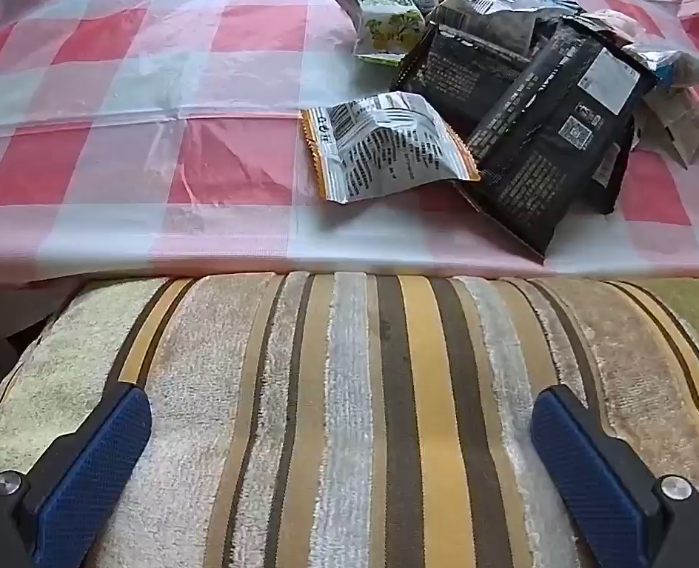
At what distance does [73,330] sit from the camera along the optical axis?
5.63 inches

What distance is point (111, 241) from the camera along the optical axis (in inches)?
6.93

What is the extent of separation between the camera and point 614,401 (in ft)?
0.360

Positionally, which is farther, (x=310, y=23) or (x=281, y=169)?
(x=310, y=23)

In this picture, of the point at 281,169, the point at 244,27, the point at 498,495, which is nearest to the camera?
the point at 498,495

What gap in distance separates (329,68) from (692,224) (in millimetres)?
232

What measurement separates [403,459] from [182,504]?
0.169 ft

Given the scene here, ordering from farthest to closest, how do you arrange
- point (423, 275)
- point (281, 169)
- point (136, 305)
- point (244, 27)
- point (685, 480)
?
point (244, 27)
point (281, 169)
point (423, 275)
point (136, 305)
point (685, 480)

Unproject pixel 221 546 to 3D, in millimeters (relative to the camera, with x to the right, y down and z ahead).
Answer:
(-26, 55, 82)

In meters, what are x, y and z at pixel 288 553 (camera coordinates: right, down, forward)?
(-0.012, 0.055, 0.081)

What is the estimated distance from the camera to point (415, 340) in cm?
12.9

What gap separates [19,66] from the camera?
0.222 metres

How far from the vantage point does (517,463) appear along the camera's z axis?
99 mm

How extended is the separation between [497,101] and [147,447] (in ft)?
0.701

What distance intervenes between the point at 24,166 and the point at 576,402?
261 mm

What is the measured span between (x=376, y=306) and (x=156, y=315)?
2.84 inches

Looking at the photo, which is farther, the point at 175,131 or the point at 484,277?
the point at 175,131

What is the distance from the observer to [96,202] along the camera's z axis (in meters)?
0.186

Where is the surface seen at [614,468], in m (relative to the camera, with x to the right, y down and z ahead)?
(0.052, 0.037, 0.073)

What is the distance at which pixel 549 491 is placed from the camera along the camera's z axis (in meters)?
0.092

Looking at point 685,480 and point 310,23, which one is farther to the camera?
point 310,23

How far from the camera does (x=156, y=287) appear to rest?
0.161 meters

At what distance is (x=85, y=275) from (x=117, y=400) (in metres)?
0.097
